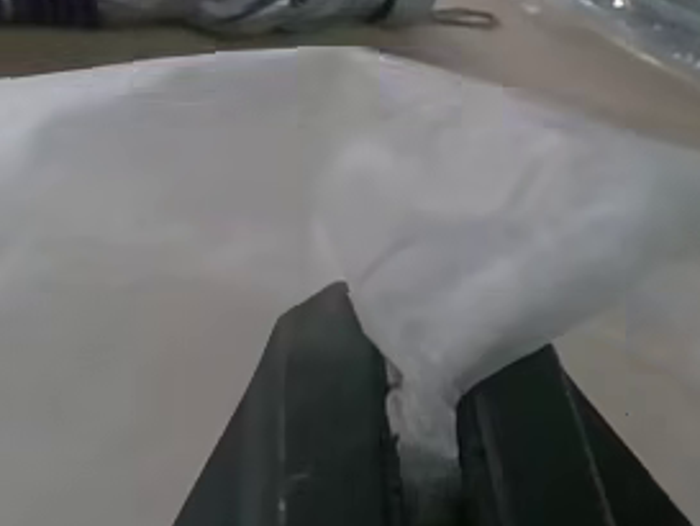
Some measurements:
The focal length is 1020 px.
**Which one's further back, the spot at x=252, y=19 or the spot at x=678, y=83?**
The spot at x=678, y=83.

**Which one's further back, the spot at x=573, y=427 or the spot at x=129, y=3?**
The spot at x=129, y=3.

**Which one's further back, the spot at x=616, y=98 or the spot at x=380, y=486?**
The spot at x=616, y=98.

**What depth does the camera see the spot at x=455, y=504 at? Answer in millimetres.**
69mm.

